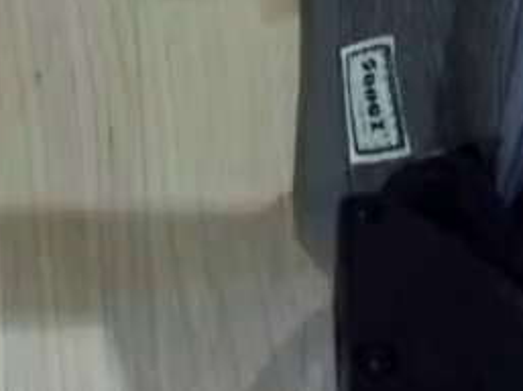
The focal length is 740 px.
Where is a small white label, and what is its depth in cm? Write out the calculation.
Location: (377, 131)
Edges: (363, 41), (381, 160)
Size in the image = √((381 − 363)² + (160 − 41)²) = 120 px
Actual size ≈ 3.7 cm
Distance = focal length × actual size / size in the image = 740 × 3.7 / 120 = 22.8 cm
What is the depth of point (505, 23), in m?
0.20
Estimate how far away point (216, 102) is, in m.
0.26
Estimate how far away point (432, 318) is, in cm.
11.2
